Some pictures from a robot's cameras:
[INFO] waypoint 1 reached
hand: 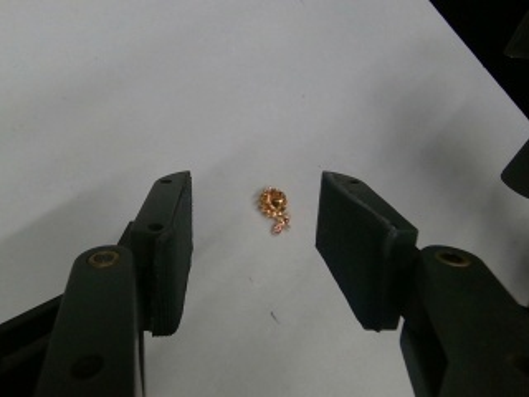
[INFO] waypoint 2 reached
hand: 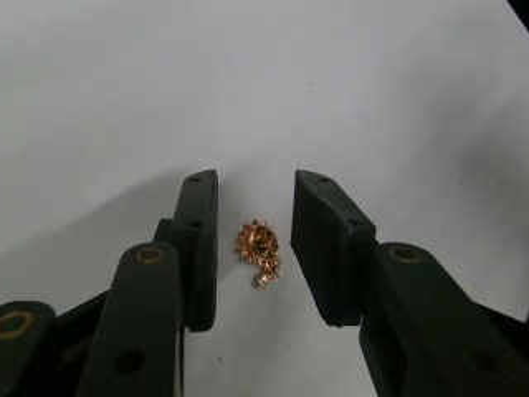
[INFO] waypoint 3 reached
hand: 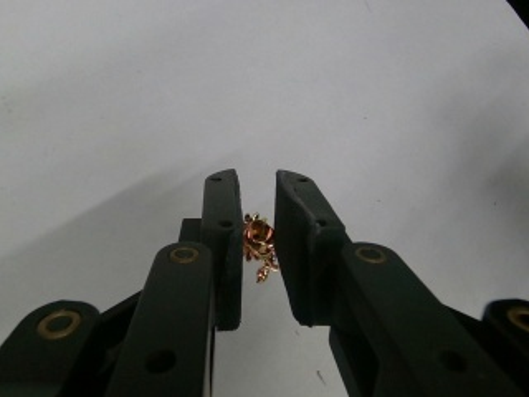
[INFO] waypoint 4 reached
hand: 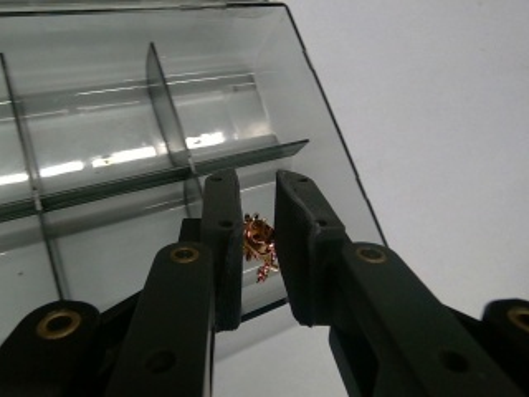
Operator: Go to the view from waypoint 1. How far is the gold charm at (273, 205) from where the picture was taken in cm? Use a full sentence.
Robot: Seen from the camera, the gold charm at (273, 205) lies at a depth of 16.9cm.
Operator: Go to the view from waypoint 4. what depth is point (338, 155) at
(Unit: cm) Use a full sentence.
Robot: From where the picture was taken, point (338, 155) is about 15.7cm away.
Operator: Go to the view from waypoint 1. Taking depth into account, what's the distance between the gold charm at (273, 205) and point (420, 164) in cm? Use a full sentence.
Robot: Between the gold charm at (273, 205) and point (420, 164), the distance is 11.7cm.
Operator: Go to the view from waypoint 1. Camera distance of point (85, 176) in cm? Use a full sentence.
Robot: The camera sees point (85, 176) at a depth of 13.2cm.
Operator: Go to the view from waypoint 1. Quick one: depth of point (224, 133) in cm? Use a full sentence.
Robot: Measured from the camera, point (224, 133) is 16.9cm away.
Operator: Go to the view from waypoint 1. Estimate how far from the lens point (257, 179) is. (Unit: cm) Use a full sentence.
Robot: The picture puts point (257, 179) at a depth of 17.1cm.
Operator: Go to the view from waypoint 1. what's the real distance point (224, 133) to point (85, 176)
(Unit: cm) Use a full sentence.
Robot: Point (224, 133) and point (85, 176) are 6.6cm apart.
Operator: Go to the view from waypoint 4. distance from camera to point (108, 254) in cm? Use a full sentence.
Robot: Point (108, 254) appears at a camera distance of 14.4cm.
